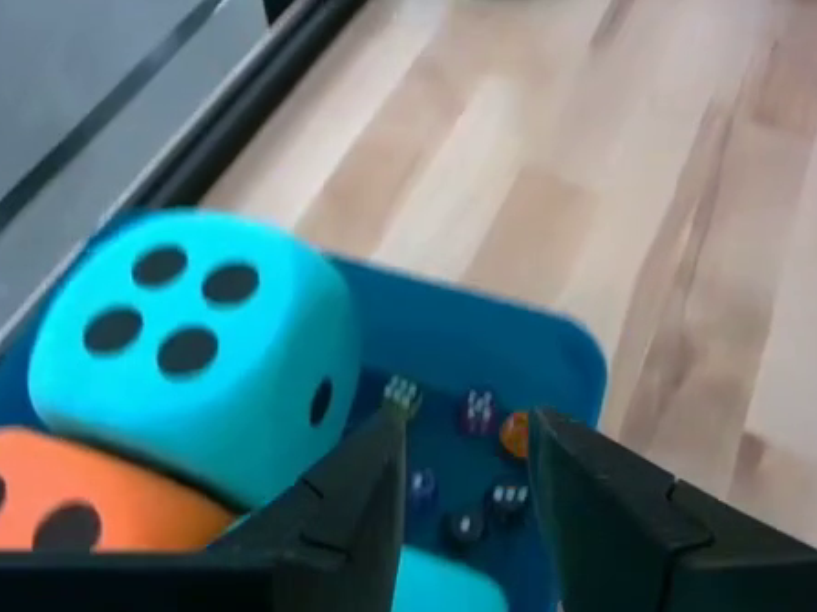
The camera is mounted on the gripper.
I'd like to know the width of the big teal die at pixel 194,360. Answer in millimeters. Format: JSON
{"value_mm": 101}
So how far away from us is the big teal die at pixel 194,360 in this picture (millimeters)? Format: JSON
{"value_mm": 163}
